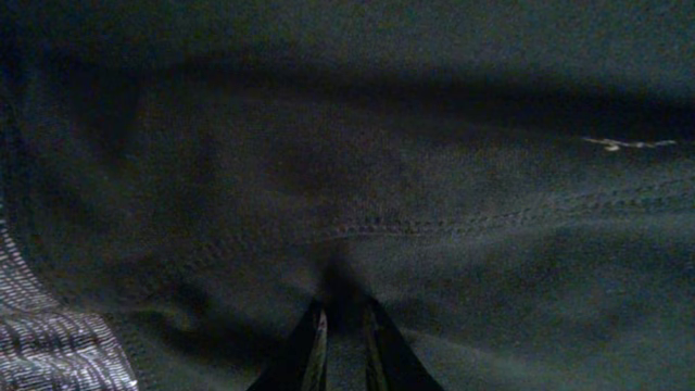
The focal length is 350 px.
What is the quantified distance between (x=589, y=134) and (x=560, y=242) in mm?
26

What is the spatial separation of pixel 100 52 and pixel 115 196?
0.03 meters

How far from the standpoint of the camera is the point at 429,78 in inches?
2.88

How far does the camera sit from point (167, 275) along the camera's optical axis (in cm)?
8.6

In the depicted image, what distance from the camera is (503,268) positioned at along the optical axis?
8.7 cm

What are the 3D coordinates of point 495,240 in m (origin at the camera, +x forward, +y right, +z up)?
(0.085, 0.035, -0.011)

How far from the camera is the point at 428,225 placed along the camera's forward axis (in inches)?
3.22

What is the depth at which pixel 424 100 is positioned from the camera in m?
0.07

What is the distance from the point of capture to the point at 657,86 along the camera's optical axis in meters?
0.07

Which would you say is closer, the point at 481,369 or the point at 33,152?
the point at 33,152

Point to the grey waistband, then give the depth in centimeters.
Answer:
(43, 353), 9.5 centimeters

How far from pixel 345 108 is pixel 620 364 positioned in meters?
0.10

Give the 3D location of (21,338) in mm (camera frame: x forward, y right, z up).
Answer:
(92, -87, -38)

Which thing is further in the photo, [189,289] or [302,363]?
[189,289]

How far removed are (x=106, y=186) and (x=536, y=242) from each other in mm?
101

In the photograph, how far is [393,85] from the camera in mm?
74

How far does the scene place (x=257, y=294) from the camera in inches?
3.49
